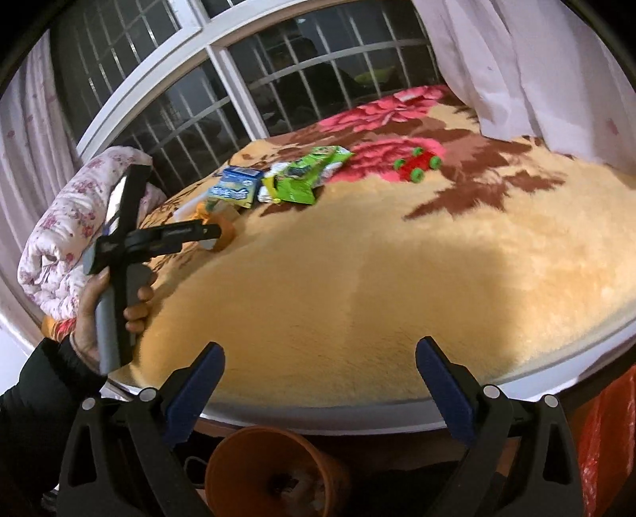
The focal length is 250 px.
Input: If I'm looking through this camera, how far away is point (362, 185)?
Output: 0.316 m
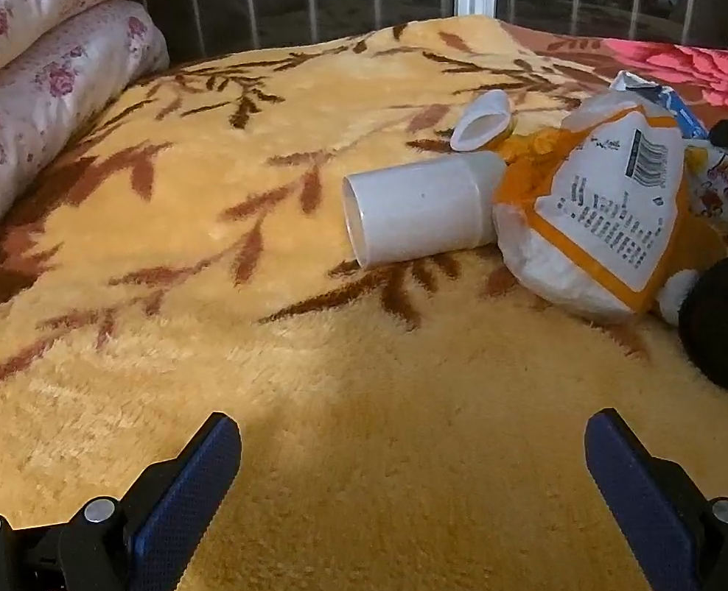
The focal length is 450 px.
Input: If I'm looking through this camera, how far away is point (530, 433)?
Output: 0.138 m
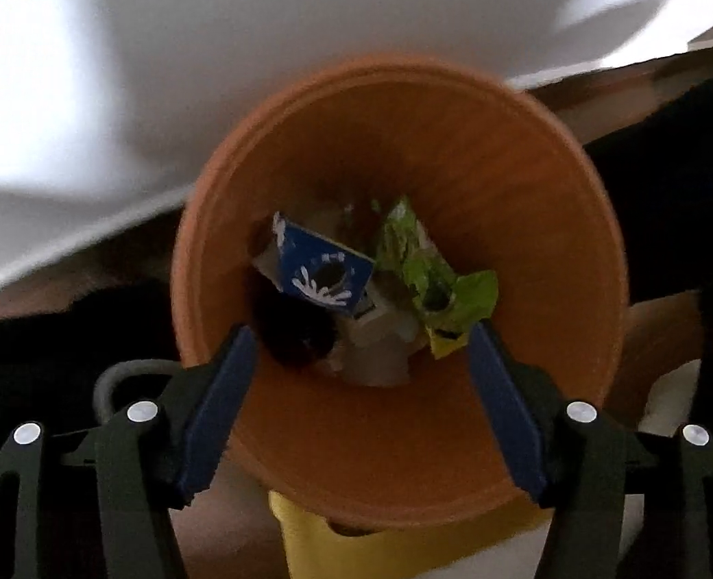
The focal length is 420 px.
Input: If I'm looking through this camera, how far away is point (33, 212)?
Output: 0.217 m
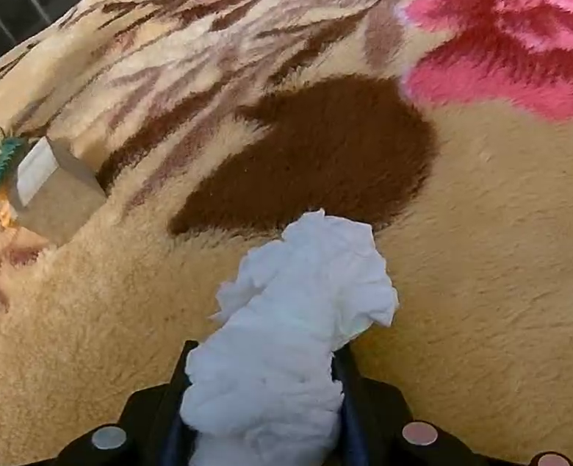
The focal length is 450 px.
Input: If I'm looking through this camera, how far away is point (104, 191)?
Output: 0.208 m
